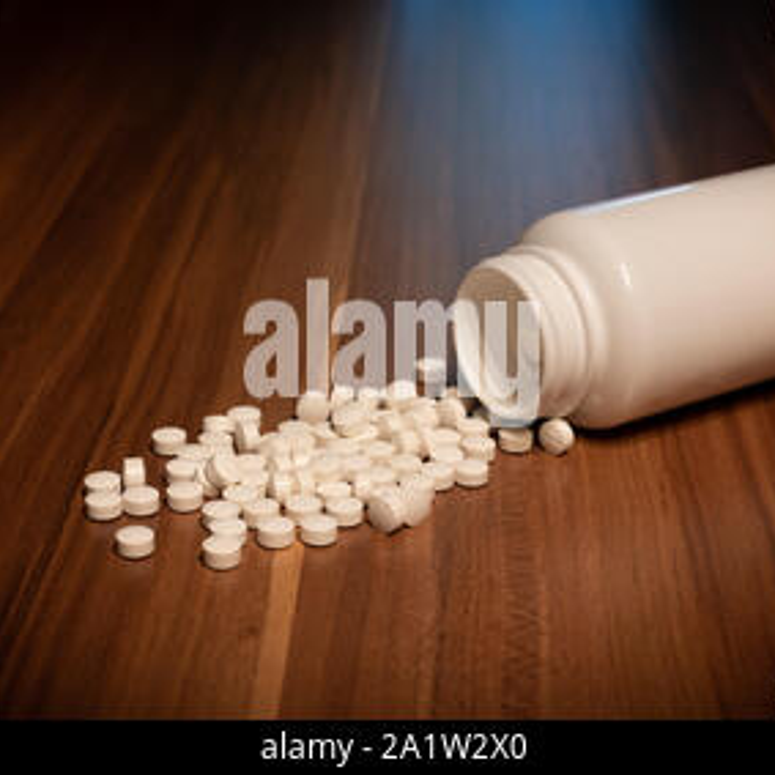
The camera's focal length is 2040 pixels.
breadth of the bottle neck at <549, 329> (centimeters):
3.6
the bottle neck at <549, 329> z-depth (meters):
0.434
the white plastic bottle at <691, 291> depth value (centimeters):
43.9
